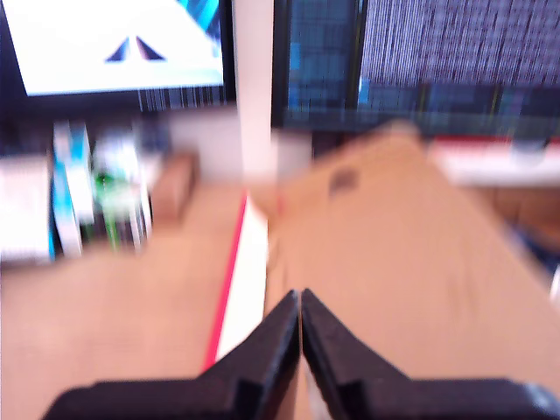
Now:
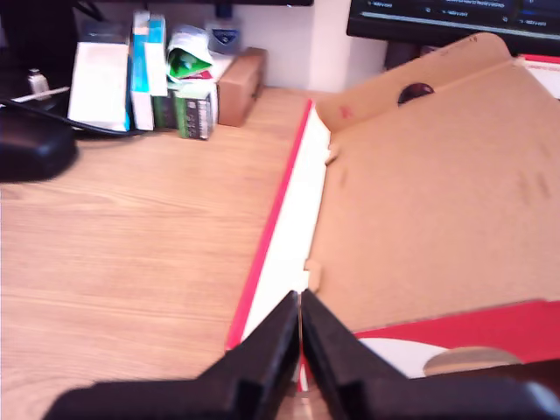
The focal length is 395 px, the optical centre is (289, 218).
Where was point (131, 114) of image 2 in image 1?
[57, 238]
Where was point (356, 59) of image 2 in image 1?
[285, 148]
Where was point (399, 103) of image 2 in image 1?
[330, 196]
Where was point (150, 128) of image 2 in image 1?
[78, 250]
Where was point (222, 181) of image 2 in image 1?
[161, 300]
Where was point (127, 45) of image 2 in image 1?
[48, 168]
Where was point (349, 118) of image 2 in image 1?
[285, 212]
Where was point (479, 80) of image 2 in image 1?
[399, 170]
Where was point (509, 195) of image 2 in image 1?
[443, 301]
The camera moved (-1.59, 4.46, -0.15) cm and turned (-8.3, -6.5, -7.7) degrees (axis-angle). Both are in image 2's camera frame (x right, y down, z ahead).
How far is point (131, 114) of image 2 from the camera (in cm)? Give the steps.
Match in image 1: (57, 238)
Lens distortion: small
With the camera's turn undone = (57, 238) rotated by (8.3, 6.5, 7.7) degrees = (115, 154)
Disparity in y = 154 − 114 = 40 px
Pixels from centre = 154 − 218 = -64 px
Depth = (focal length × move down − pixels from centre × move ahead) ÷ disparity = (395 × 4.46 − (-64) × (-0.15)) ÷ 40 = (1761.7 − 9.6) ÷ 40 = 1752.1 ÷ 40 = 43.8 cm
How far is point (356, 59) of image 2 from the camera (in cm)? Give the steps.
Match in image 1: (285, 148)
Lens distortion: small
With the camera's turn undone = (285, 148) rotated by (8.3, 6.5, 7.7) degrees = (344, 90)
Disparity in y = 90 − 59 = 31 px
Pixels from centre = 90 − 218 = -128 px
Depth = (focal length × move down − pixels from centre × move ahead) ÷ disparity = (395 × 4.46 − (-128) × (-0.15)) ÷ 31 = (1761.7 − 19.2) ÷ 31 = 1742.5 ÷ 31 = 56.2 cm
